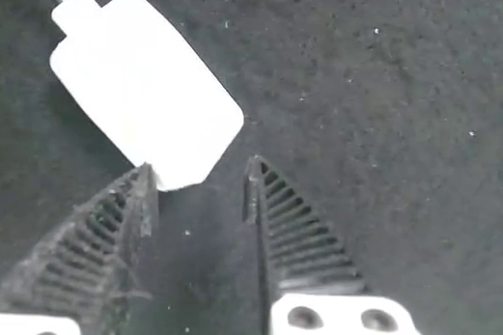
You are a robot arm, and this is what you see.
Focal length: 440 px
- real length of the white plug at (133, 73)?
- 0.060 m
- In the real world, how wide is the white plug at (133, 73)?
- 0.035 m
